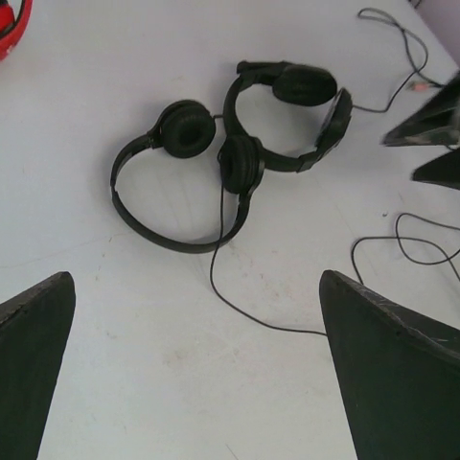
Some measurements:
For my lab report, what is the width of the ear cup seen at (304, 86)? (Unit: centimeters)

5.3 cm

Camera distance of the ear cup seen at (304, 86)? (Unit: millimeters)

582 mm

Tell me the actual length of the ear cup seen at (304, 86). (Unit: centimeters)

8.8 cm

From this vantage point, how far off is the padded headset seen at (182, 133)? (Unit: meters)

0.479 m

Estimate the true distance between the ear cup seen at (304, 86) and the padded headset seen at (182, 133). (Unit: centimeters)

21.6 cm

